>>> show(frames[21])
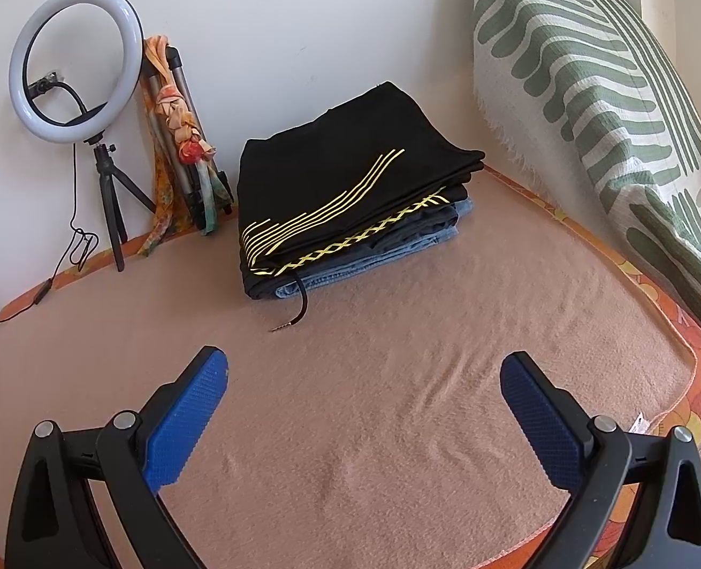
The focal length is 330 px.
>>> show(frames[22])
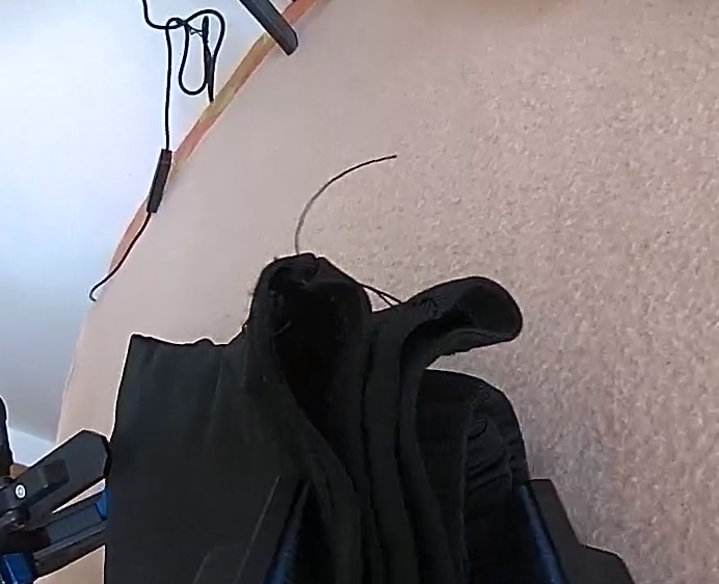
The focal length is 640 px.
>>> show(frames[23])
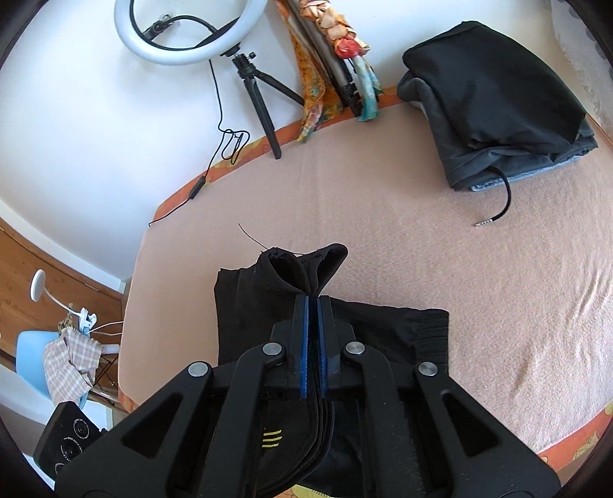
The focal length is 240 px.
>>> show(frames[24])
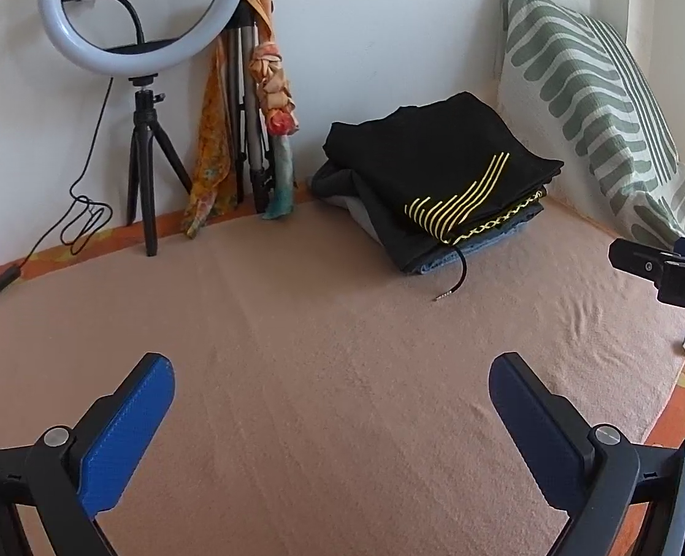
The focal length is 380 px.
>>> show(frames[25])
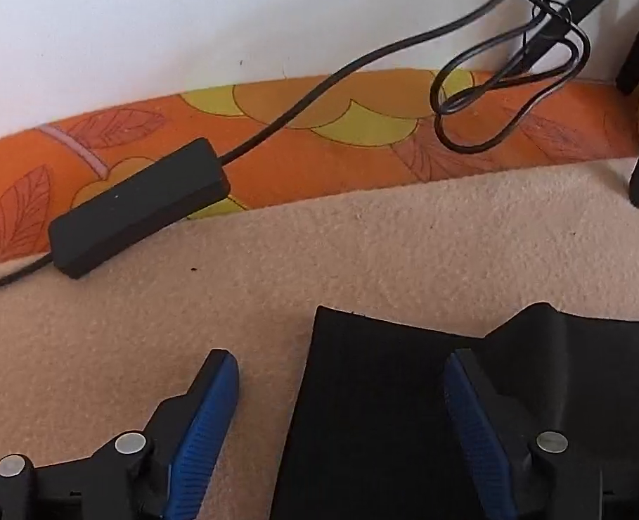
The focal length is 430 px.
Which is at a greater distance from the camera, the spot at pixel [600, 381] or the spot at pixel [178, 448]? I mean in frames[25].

spot at pixel [600, 381]

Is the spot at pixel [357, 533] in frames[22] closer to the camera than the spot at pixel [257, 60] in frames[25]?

Yes.

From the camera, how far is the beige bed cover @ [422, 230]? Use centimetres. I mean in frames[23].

21.7

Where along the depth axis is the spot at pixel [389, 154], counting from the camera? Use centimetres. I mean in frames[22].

25.2

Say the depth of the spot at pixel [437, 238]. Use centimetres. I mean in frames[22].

20.3

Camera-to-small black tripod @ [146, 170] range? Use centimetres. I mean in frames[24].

39.9

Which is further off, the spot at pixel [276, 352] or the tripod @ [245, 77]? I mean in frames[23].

tripod @ [245, 77]

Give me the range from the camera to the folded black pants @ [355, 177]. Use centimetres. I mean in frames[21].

33.9

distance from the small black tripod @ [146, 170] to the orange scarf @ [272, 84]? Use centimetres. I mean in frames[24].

18.3

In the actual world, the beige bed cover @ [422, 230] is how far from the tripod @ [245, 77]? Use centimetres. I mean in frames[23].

35.1

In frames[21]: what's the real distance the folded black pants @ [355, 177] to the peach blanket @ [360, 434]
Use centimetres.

25.0

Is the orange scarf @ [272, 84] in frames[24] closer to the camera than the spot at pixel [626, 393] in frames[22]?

No.

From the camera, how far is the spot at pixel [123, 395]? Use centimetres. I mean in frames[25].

12.0

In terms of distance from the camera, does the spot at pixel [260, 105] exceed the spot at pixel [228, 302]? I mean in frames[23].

Yes.

